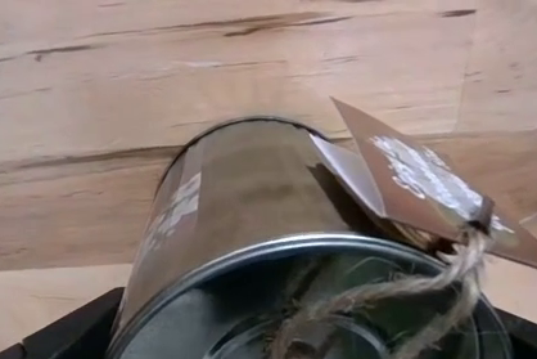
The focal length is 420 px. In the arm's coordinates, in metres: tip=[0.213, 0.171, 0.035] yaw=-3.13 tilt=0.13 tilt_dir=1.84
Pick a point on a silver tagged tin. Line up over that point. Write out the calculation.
Silver tagged tin: at (306, 321)
Going straight down, the gripper lands at: (288, 303)
Gap right in the picture ~ -0.002 m
Gap up in the picture ~ 0.021 m (measured in the arm's xy plane; from this camera angle, the point appears below the landing spot)
Picture right, in the arm's axes = (cos(yaw), sin(yaw)) = (cos(-3.13), sin(-3.13)) = (-1.000, -0.012)
Picture up, in the arm's axes = (-sin(yaw), cos(yaw)) = (0.012, -1.000)
Move = gap right * picture right + gap up * picture up = -0.002 * (-1.000, -0.012) + 0.021 * (0.012, -1.000) = (0.002, -0.021) m
Target = tip + move = (0.213, 0.171) + (0.002, -0.021) = (0.215, 0.150) m
Distance to move = sqrt(0.002**2 + (-0.021)**2) = 0.021 m
Lined up before the move (within 0.02 m)? 0.021 >= 0.02, so no
